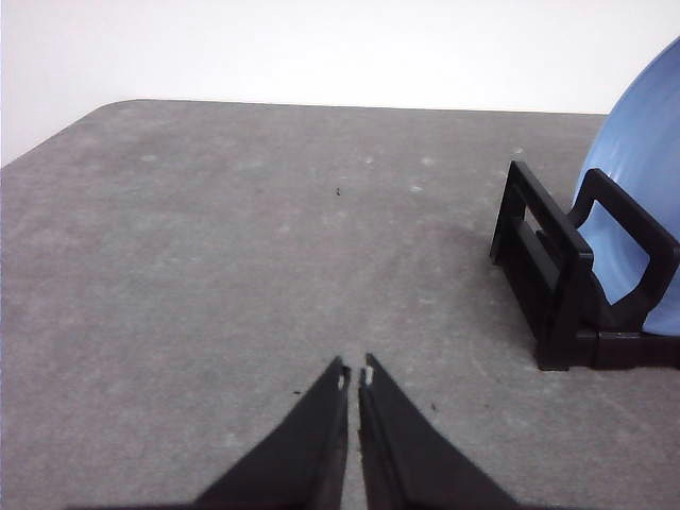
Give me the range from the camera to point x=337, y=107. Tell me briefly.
In this image, the depth of point x=337, y=107 is roughly 70.0 cm.

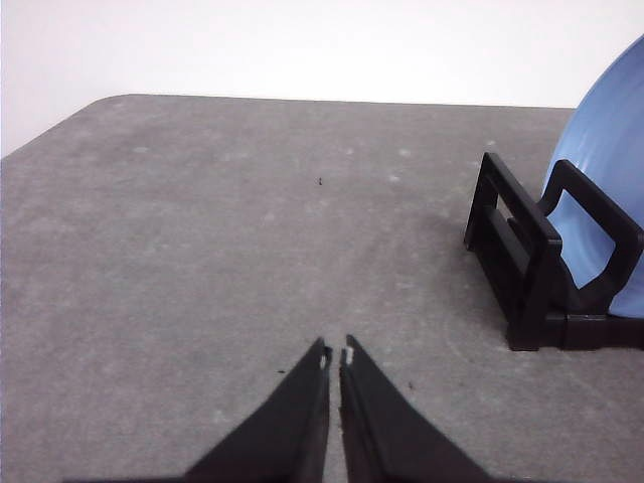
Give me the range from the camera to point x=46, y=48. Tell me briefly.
In this image, the depth of point x=46, y=48 is roughly 68.0 cm.

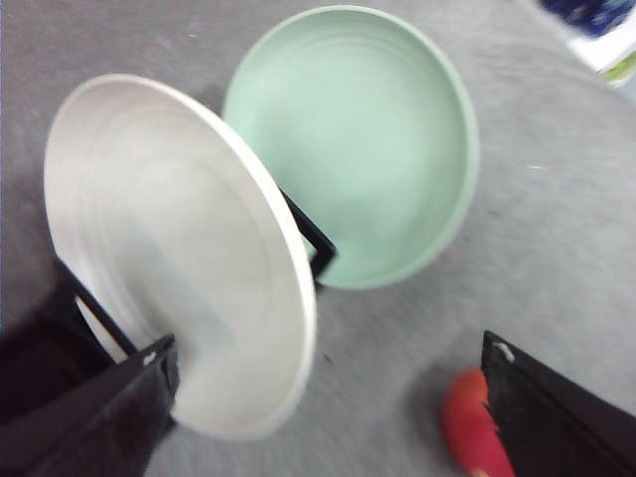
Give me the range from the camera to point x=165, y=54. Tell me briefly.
In this image, the depth of point x=165, y=54 is roughly 46.3 cm.

